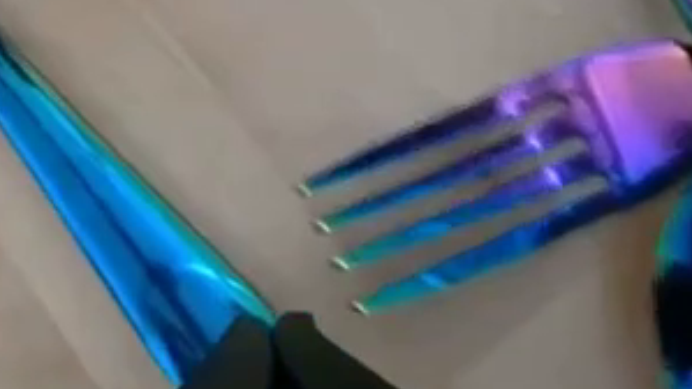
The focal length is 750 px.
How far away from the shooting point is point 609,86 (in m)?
0.124

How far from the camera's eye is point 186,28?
0.130 m

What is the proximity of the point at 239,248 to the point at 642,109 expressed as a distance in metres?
0.065

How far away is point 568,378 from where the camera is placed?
0.121m

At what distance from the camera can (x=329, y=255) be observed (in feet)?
0.410

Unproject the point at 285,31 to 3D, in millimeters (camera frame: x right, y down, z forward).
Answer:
(-11, -28, 130)

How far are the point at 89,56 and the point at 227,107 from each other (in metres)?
0.027

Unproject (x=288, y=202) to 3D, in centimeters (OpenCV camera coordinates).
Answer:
(-1.0, 0.1, 12.6)

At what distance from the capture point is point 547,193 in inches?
4.87

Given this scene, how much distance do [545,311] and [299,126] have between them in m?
0.048

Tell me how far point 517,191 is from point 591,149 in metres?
0.012

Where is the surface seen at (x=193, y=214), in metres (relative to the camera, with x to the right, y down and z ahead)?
(-0.026, 0.003, 0.126)

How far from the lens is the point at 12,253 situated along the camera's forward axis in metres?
0.125

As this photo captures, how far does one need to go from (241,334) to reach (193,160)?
41 mm

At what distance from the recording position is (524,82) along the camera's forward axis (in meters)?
0.126

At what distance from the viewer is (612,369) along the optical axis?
12.0 cm

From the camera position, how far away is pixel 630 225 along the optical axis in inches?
4.82

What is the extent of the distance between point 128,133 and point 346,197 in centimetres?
3.9
